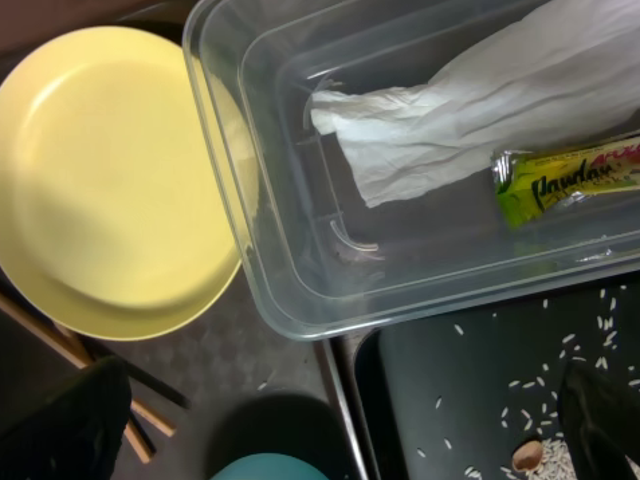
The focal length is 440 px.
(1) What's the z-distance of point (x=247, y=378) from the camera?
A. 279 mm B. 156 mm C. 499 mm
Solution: A. 279 mm
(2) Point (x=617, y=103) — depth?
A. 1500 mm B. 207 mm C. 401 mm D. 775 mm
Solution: B. 207 mm
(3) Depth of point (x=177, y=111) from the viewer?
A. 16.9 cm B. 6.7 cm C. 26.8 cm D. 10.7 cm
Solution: C. 26.8 cm
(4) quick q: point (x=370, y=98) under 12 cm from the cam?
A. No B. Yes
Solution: A. No
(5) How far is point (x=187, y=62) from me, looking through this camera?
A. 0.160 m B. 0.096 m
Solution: A. 0.160 m
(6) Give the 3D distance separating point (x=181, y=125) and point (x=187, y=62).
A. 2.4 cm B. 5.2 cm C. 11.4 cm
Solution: C. 11.4 cm
